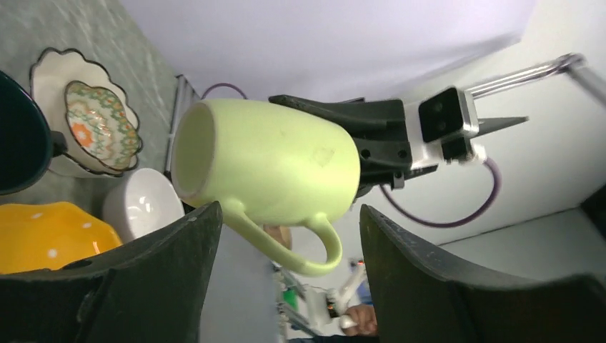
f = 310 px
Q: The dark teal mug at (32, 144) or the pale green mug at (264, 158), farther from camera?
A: The dark teal mug
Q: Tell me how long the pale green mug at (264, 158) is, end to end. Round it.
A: Around 11 centimetres
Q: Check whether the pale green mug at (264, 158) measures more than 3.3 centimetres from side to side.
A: Yes
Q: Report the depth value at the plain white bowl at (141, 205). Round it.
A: Around 40 centimetres
